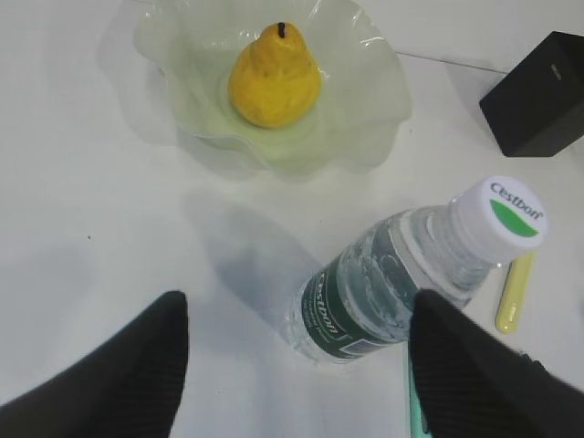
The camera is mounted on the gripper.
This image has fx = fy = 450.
With respect to the gripper, is the bottle @ (351,310) located on the left or on the right? Return JSON.
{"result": "right"}
With respect to the gripper, is the yellow pear @ (275,81) located on the left or on the right? Return JSON.
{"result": "left"}
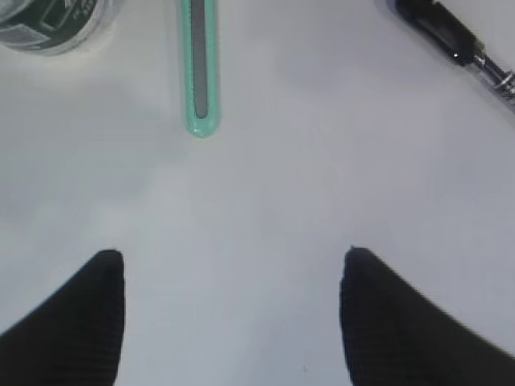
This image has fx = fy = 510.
With respect to the gripper, is the teal plastic utility knife @ (195,90) located on the left or on the right? Return JSON.
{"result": "left"}
